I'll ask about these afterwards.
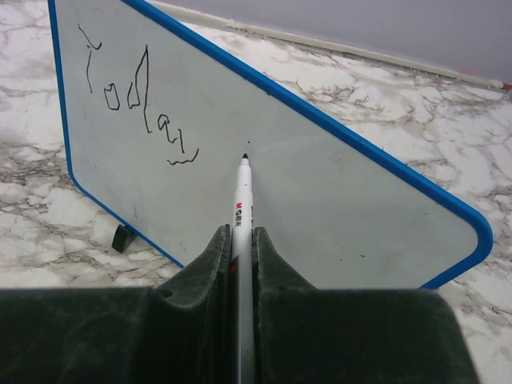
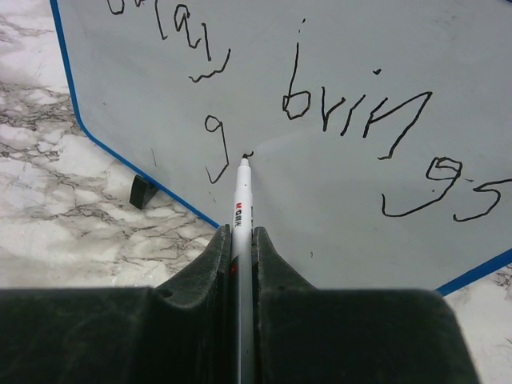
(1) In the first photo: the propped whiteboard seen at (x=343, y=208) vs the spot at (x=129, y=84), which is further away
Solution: The spot at (x=129, y=84).
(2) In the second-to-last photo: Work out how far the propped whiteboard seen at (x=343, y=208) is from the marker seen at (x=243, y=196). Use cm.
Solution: Approximately 6.0 centimeters.
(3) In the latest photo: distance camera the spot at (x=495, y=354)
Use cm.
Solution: Approximately 25.7 centimeters.
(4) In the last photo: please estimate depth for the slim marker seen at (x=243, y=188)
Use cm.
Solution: Approximately 16.3 centimeters.
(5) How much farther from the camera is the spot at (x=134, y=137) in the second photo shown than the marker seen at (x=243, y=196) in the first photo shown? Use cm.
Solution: 8.0 centimeters.
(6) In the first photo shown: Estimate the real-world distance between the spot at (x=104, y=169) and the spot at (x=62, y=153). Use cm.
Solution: Approximately 12.0 centimeters.
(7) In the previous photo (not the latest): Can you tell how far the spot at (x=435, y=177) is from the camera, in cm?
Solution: Approximately 44.7 centimeters.
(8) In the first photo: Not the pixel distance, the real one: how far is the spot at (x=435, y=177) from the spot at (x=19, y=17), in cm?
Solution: Approximately 63.6 centimeters.
